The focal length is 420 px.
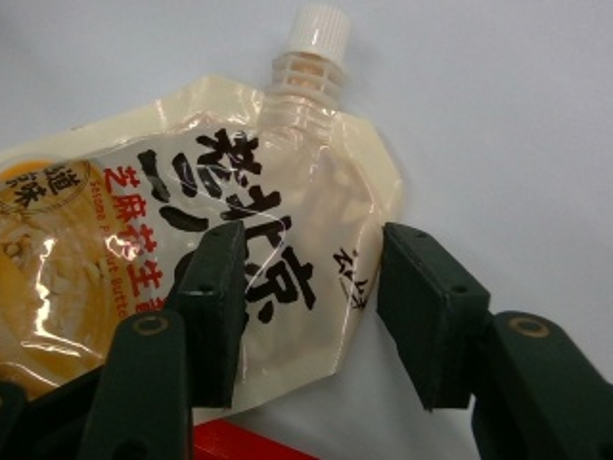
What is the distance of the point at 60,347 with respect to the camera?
8.4 cm

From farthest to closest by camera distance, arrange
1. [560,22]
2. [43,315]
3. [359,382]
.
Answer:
1. [560,22]
2. [359,382]
3. [43,315]

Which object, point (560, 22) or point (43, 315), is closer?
point (43, 315)

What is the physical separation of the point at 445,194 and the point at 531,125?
0.122 feet

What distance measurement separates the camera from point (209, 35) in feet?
0.461

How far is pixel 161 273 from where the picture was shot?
0.096 metres

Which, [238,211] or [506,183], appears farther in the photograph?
[506,183]

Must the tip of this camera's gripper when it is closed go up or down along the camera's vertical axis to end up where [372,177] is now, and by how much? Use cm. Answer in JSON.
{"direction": "up", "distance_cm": 1.9}

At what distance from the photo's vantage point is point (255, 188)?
10.2 centimetres

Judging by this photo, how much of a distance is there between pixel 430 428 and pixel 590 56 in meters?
0.128

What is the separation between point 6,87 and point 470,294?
0.502 ft

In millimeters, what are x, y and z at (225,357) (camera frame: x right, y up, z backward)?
(-14, -21, -68)

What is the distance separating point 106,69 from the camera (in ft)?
0.443

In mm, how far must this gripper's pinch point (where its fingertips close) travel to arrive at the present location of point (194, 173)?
39

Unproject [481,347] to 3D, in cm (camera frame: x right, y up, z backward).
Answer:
(2.8, -1.9, -6.8)

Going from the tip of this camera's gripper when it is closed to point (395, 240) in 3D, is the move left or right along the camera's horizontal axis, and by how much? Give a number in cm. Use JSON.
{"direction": "right", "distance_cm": 1.7}

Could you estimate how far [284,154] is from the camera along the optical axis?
0.363ft

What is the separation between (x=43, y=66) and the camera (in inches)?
5.30

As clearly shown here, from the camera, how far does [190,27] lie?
0.141 metres

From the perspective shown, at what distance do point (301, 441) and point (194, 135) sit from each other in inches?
3.22

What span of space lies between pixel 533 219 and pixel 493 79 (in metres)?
0.048

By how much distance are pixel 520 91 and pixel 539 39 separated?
0.023 m

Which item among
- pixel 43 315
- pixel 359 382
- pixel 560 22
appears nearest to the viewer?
pixel 43 315

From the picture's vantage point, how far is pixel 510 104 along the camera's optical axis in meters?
0.135

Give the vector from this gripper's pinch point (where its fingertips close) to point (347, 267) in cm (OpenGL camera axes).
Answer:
(0.8, -0.2, 2.2)

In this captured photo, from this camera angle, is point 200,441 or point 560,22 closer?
point 200,441

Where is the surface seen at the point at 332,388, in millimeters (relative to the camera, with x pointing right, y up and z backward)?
(6, -40, -106)
